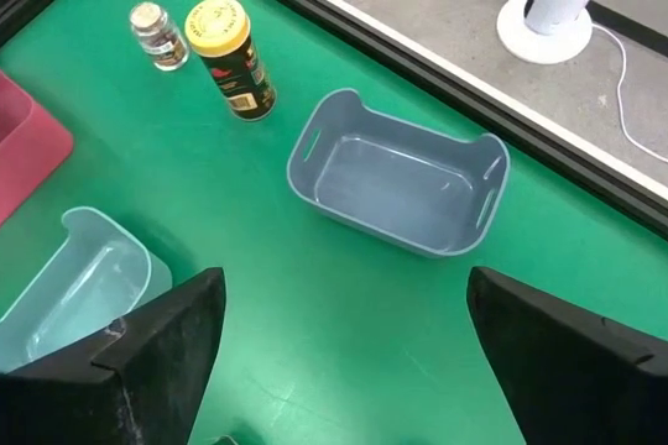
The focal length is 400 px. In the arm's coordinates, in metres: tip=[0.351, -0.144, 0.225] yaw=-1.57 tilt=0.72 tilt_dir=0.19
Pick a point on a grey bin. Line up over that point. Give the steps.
Grey bin: at (401, 174)
Spot straight below the gripper: (381, 339)
Gap right in the picture ≈ 0.026 m
Gap up in the picture ≈ 0.141 m
Picture right, in the arm's axes = (cos(yaw), sin(yaw)) = (cos(-1.57), sin(-1.57)) = (0.001, -1.000)
Picture up, in the arm's axes = (-sin(yaw), cos(yaw)) = (1.000, 0.001)
Move = gap right * picture right + gap up * picture up = 0.026 * (0.001, -1.000) + 0.141 * (1.000, 0.001) = (0.141, -0.026) m
Goal = tip + move = (0.351, -0.144) + (0.141, -0.026) = (0.492, -0.170) m
Length of the move = sqrt(0.141^2 + (-0.026)^2) = 0.143 m
Lined up already (within 0.02 m)? 0.143 >= 0.02, so no
